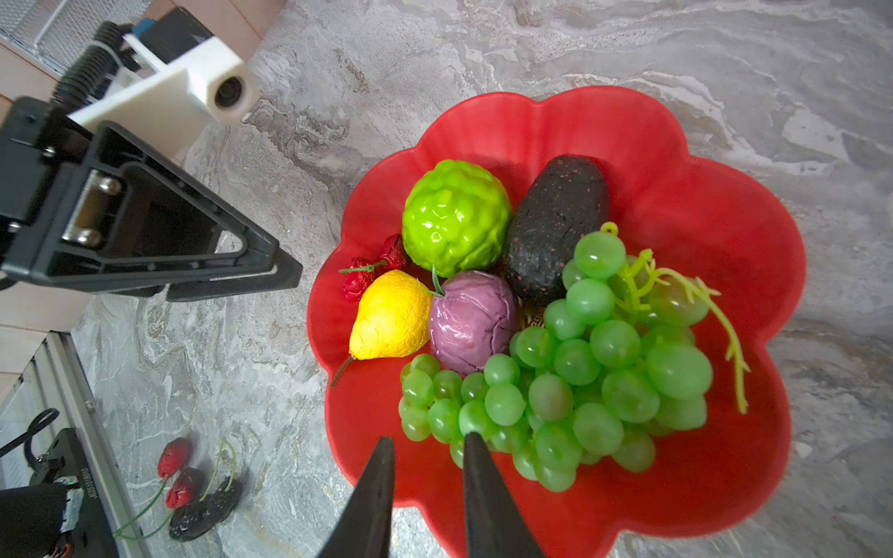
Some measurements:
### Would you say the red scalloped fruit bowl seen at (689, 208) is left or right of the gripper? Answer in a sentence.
The red scalloped fruit bowl seen at (689, 208) lies to the gripper's right.

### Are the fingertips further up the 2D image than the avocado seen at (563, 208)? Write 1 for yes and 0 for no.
0.

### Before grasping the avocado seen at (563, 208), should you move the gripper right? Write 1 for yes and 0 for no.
1

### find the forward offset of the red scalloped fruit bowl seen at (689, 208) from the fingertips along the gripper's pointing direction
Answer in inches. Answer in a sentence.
The approach depth from the fingertips to the red scalloped fruit bowl seen at (689, 208) is about 3.6 inches.

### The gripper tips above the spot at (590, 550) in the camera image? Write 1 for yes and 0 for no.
1.

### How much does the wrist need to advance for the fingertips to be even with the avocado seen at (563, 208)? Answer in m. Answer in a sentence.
The gripper's remaining advance to be level with the avocado seen at (563, 208) is 0.100 metres.

